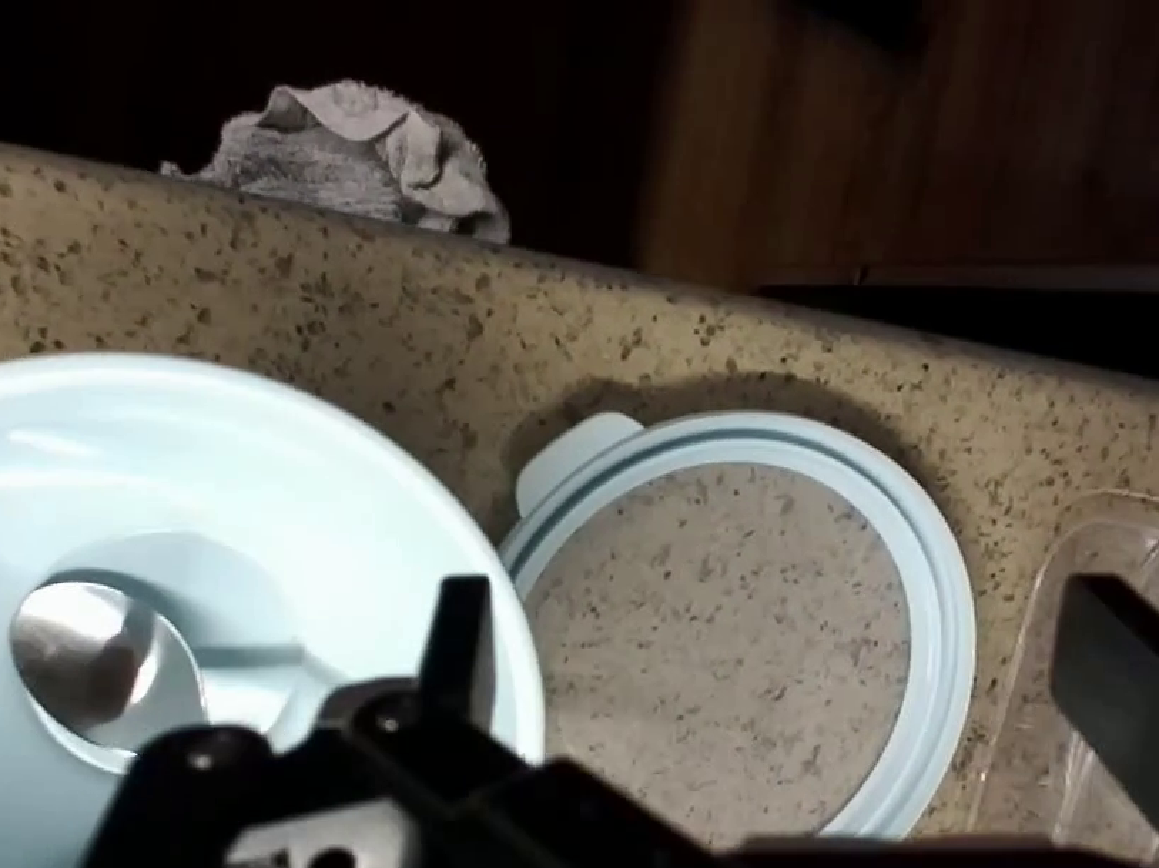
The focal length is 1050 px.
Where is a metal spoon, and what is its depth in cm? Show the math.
Pixel: (107, 667)
Endpoints: (30, 693), (177, 631)
Size in pixels = √((177 − 30)² + (693 − 631)²) = 160 px
True size ≈ 4.2 cm
Distance from the camera = focal length × true size ÷ size in pixels = 1050 × 4.2 ÷ 160 = 27.6 cm
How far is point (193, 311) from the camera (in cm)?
28.6
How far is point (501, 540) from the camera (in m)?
0.326
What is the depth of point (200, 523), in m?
0.290
